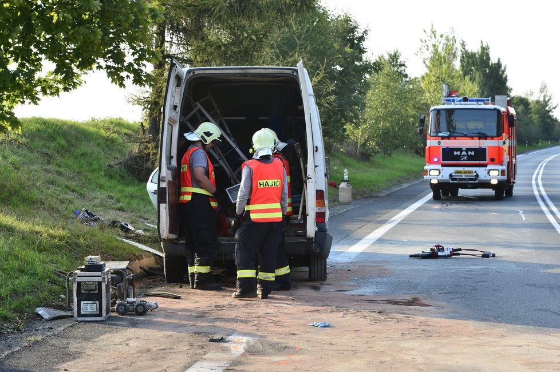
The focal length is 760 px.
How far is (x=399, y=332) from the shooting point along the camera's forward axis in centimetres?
623

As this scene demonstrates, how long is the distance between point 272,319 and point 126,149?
15.1 meters

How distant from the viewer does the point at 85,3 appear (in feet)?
30.0

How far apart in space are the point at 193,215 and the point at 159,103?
30.8ft

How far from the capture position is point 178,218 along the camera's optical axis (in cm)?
875

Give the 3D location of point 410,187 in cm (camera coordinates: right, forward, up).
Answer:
(559, 3250, -6)

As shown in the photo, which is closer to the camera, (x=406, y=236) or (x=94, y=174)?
(x=406, y=236)

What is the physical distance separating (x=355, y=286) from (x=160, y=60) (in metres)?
4.64

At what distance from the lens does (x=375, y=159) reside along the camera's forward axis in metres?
49.1

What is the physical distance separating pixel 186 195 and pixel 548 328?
162 inches

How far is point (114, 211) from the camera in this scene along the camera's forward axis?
14.6m

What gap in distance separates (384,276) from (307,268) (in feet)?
4.54

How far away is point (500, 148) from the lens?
23.0m

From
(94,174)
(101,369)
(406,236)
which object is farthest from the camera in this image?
(94,174)

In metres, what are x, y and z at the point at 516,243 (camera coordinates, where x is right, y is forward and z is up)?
(4.06, 13.06, -0.99)

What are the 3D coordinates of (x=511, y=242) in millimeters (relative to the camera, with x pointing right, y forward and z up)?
(4030, 13234, -981)

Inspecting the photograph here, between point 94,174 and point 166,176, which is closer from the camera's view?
point 166,176

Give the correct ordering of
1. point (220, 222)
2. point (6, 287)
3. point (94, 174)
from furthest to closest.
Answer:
1. point (94, 174)
2. point (220, 222)
3. point (6, 287)

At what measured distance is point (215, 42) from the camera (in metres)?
17.7

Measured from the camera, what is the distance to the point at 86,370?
5.11 meters

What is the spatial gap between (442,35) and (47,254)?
54308 millimetres

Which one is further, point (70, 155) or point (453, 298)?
point (70, 155)

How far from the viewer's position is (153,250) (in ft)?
34.6
